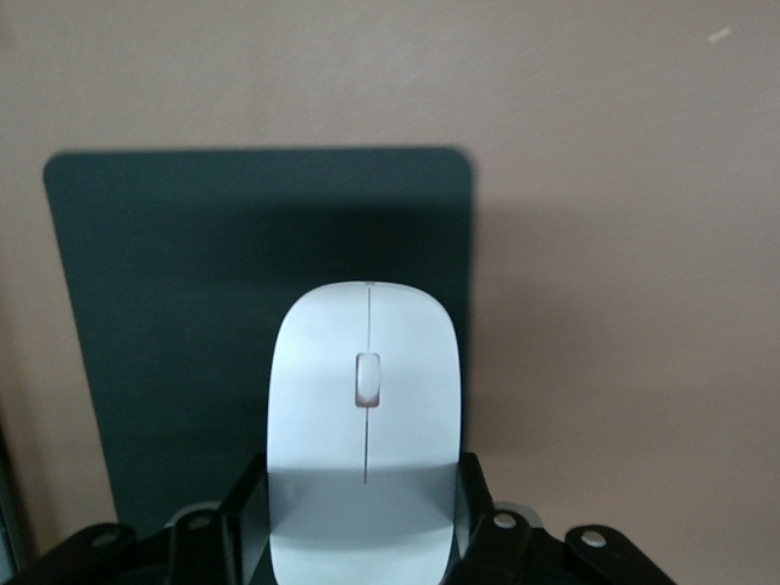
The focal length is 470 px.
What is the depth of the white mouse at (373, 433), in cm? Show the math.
Physical span ≈ 5.8 cm
Edge pixels: (268, 433), (458, 433)
Span in the image = 458 − 268 = 190 px
Depth = focal length × physical span / span in the image = 470 × 5.8 / 190 = 14.3 cm
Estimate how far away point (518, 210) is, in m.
0.188
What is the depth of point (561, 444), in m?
0.220
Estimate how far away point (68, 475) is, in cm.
21.1
